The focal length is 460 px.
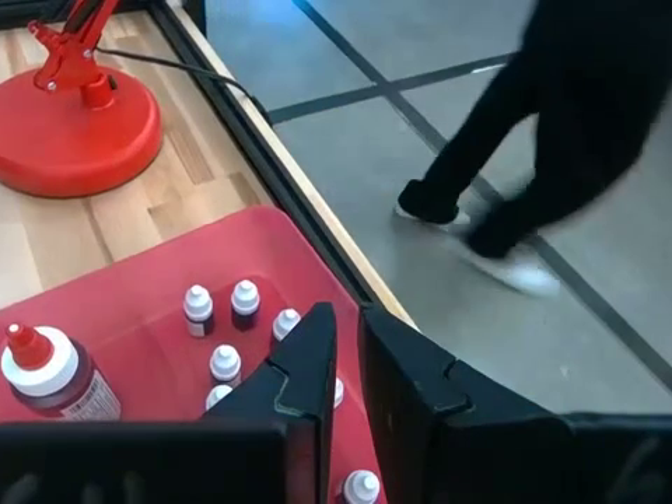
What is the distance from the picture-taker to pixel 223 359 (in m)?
0.259

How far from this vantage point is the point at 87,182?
34.6cm

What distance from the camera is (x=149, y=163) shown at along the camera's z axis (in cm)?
38.1

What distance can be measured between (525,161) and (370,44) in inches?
37.31

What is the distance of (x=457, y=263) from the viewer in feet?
4.971

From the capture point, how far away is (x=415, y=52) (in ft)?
7.406

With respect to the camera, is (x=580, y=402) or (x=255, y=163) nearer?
(x=255, y=163)

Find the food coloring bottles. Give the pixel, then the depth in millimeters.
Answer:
[245, 304], 290 millimeters

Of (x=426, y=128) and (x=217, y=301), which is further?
(x=426, y=128)

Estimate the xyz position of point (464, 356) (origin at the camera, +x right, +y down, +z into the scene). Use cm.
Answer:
(36.3, 29.7, 132.0)

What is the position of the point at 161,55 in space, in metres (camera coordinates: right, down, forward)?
(-0.187, -0.211, 0.476)

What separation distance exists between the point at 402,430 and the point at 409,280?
1.378 meters

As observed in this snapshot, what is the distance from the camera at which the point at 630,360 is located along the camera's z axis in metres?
1.425

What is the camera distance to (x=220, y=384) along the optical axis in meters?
0.270

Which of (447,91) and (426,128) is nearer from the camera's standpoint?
(426,128)

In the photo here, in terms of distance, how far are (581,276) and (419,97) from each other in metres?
1.004

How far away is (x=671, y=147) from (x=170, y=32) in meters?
2.403

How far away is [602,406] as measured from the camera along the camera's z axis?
4.308 feet
